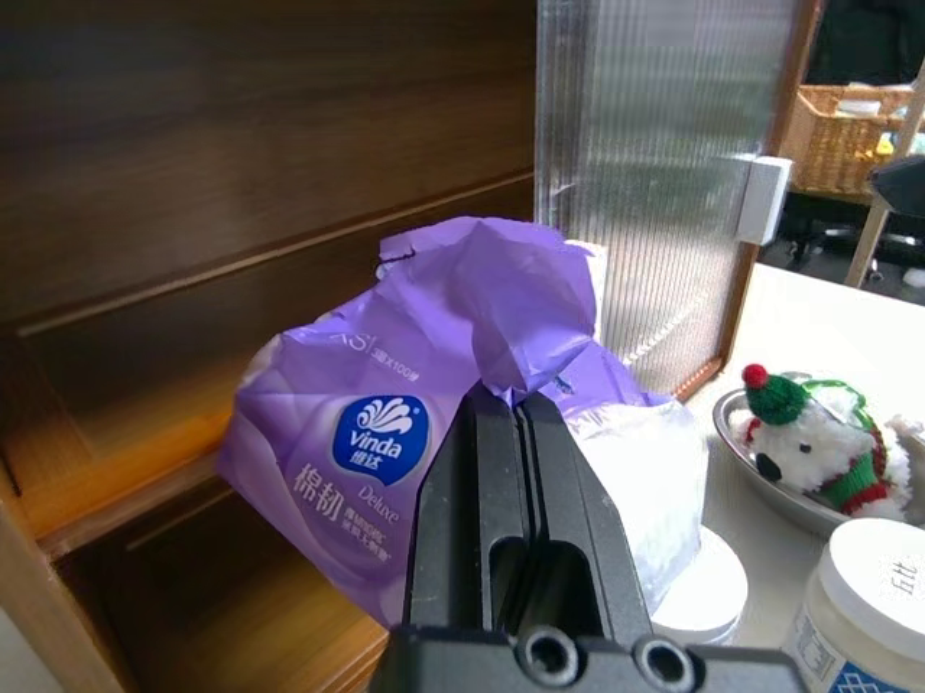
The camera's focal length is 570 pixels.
Operator: If the photo were read like a map with north at the top, which of the toy or the jar would be further north? Return JSON.
Robot: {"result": "the toy"}
Operator: If this photo were flipped top-to-bottom, on which side of centre would the toy be: right or left? Return JSON.
Robot: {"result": "right"}
Operator: If the arm drove the camera straight at either of the toy or the jar at the same speed, which would leave more time to stop before impact? Return JSON.
Robot: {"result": "the toy"}
Operator: For a time-of-flight sensor at the lens, would the toy or the jar return its echo earlier? Answer the toy or the jar. Return JSON.
Robot: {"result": "the jar"}
